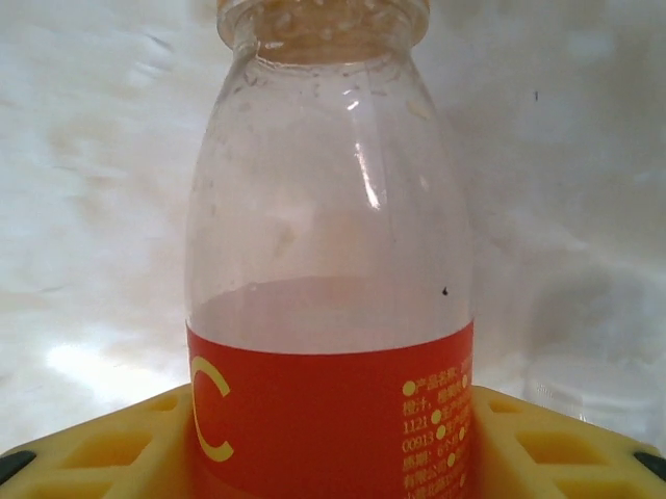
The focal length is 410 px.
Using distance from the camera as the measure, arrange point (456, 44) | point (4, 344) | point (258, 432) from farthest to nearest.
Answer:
point (4, 344) > point (456, 44) > point (258, 432)

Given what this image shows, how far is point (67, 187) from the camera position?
0.552 ft

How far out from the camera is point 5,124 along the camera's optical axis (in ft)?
0.544

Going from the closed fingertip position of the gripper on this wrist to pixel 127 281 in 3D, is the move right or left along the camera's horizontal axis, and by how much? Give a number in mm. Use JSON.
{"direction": "left", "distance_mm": 88}

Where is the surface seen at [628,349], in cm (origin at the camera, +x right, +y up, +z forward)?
(12.1, -4.0, 16.7)

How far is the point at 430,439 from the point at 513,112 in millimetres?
136

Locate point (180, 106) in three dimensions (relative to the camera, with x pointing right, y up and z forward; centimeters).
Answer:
(-6.1, 5.9, 16.2)

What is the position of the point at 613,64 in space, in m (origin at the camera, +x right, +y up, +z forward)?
(0.106, 0.071, 0.153)

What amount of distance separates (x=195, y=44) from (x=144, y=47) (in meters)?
0.021

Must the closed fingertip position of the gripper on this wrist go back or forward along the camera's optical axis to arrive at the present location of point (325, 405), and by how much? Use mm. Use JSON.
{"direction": "back", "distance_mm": 35}

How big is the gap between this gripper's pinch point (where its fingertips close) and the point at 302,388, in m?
0.038

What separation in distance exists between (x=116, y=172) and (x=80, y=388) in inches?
3.81

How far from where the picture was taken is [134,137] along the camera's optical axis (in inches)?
6.47

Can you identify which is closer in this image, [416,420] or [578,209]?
[416,420]

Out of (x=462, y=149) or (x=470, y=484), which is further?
(x=462, y=149)

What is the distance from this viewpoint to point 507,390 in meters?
0.171

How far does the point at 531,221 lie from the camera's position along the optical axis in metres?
0.162

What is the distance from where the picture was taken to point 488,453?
72 mm

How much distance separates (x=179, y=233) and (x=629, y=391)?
0.198 m

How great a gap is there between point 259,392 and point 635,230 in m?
0.167

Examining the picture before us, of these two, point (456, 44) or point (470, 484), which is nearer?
point (470, 484)

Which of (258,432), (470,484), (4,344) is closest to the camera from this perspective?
(258,432)

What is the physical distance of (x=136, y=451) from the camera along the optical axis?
69 millimetres

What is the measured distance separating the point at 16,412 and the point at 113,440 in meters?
0.158

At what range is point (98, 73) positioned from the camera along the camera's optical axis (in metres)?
0.162

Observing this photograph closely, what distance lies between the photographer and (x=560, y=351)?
168 millimetres

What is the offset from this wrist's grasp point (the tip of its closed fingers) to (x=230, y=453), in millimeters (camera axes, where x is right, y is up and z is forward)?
(-16, 4, -31)
